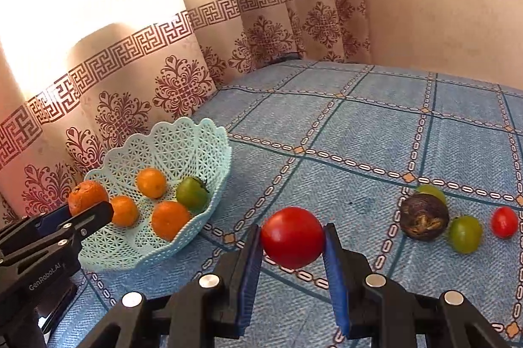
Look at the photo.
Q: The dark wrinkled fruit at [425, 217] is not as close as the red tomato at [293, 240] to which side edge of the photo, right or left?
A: left
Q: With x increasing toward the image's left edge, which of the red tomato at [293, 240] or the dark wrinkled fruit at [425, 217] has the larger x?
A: the red tomato
